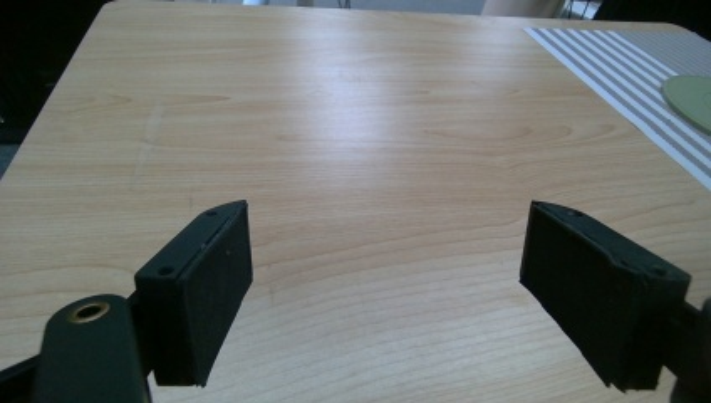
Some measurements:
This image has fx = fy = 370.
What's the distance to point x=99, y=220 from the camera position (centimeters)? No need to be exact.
Roughly 20 centimeters.
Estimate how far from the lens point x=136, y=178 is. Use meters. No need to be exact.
I'd estimate 0.23 meters.
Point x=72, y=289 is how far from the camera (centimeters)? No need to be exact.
Its depth is about 17 centimeters.
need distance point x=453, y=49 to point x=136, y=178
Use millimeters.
I'd say 341 millimeters.
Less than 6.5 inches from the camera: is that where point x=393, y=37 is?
Nope
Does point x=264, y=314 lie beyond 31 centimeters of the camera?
Nope
